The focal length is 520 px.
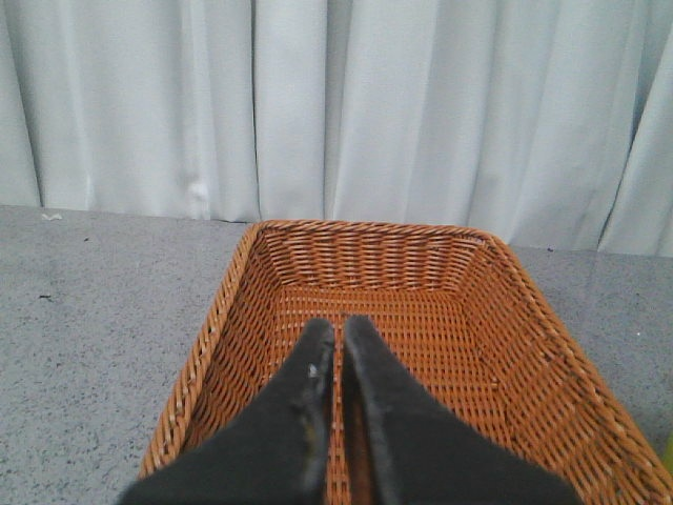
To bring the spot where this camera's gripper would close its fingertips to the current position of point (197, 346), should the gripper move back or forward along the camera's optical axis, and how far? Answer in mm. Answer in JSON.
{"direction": "forward", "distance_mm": 197}

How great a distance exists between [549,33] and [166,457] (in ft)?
1.781

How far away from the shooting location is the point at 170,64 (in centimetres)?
58.8

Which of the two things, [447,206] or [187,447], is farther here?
[447,206]

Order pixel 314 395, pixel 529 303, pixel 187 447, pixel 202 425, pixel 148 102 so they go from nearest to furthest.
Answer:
pixel 314 395 → pixel 187 447 → pixel 202 425 → pixel 529 303 → pixel 148 102

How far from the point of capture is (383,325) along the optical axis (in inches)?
17.33

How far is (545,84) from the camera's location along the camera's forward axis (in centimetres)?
57.2

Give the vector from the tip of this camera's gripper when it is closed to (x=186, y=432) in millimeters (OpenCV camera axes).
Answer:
(-73, 65, 137)

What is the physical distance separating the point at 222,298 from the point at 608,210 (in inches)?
19.13

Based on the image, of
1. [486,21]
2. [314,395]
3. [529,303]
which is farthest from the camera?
[486,21]

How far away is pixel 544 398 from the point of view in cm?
32.9

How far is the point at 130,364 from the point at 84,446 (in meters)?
0.080

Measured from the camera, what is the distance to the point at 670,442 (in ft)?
1.162

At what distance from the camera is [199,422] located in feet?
0.896

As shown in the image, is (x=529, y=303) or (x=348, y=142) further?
(x=348, y=142)

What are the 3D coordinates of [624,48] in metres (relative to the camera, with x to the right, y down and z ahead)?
(0.299, -0.191, 0.547)

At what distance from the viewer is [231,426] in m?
0.068

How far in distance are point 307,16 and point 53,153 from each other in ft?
1.194

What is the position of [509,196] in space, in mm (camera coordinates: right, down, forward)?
(213, -44, 642)

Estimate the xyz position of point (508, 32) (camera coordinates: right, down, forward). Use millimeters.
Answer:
(192, -224, 588)

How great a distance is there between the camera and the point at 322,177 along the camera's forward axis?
0.634 metres

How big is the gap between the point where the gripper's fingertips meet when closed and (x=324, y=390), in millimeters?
37

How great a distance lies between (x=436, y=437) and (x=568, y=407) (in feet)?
0.930

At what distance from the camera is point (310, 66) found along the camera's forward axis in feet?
1.870

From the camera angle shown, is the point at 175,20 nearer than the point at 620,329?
No

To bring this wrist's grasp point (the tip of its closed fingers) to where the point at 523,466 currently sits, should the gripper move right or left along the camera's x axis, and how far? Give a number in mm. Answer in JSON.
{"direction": "right", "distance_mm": 21}

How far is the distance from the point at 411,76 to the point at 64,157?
1.433 ft
